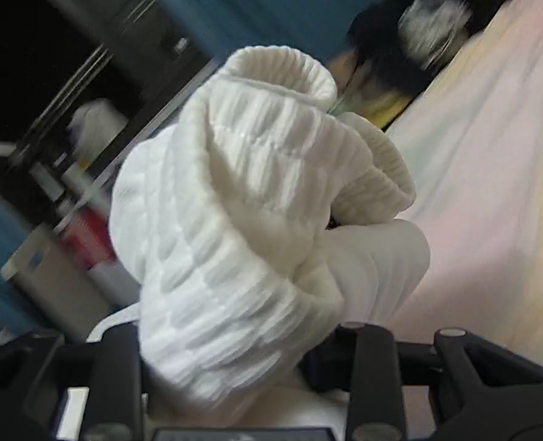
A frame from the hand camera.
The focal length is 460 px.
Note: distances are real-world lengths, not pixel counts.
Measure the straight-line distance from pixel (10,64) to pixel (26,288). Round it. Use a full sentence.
Pixel (26,288) lies at a distance from pixel (10,64) of about 1.4 m.
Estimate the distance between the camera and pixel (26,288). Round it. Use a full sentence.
Along the camera's viewing axis, pixel (26,288) is 1.1 m out.
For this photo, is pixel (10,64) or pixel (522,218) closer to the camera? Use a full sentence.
Of pixel (522,218) and pixel (10,64), the one nearer the lens is pixel (522,218).
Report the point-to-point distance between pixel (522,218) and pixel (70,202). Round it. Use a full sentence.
Taking depth into account, pixel (522,218) and pixel (70,202) are 1.2 m apart.
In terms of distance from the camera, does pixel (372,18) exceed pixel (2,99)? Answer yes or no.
No
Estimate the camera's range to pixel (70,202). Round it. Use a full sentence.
Along the camera's viewing axis, pixel (70,202) is 1.3 m out.
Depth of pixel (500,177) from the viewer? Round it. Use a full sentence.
The distance from the camera to pixel (500,177) is 0.5 m.
